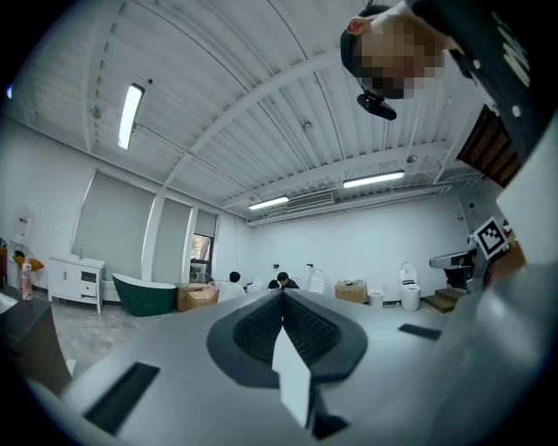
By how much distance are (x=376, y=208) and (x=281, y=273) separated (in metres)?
2.916

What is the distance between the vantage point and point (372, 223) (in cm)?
297.8

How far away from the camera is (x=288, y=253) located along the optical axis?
4056mm

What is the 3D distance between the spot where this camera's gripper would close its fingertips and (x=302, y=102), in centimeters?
192.7

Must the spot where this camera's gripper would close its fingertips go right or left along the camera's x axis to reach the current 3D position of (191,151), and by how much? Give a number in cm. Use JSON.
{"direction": "left", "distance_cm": 136.5}

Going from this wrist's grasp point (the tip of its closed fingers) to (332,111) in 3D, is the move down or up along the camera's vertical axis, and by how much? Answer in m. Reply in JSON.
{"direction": "up", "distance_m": 1.496}

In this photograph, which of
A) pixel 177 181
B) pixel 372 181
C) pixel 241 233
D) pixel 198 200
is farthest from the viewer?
pixel 241 233

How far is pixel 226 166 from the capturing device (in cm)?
236.7

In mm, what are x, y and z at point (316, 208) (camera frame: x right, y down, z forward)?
(997, -420, 3471)

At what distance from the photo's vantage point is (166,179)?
7.546 feet

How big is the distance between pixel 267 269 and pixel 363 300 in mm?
3000

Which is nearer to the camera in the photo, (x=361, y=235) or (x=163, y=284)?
(x=163, y=284)

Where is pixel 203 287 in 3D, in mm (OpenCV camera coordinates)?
(-1639, 1388, 2467)

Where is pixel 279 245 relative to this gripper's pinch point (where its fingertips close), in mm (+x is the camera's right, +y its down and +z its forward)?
(0, 642, 4166)

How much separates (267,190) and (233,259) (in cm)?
252.6

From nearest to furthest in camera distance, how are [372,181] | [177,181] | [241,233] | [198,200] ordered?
[372,181]
[177,181]
[198,200]
[241,233]

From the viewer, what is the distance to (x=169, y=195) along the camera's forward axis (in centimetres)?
271.9

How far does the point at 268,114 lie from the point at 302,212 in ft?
8.596

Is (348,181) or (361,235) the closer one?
(348,181)

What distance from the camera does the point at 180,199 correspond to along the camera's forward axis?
2975 millimetres

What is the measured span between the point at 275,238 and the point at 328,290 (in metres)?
2.278

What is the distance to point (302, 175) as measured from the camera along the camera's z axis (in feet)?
8.244

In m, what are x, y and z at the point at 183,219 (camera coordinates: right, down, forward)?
(-2.562, -0.136, 3.080)

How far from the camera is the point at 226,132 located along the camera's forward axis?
1.644 metres

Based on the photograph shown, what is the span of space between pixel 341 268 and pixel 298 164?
8.975 feet

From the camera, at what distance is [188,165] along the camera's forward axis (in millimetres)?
2230

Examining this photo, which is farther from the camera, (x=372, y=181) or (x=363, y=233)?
(x=363, y=233)
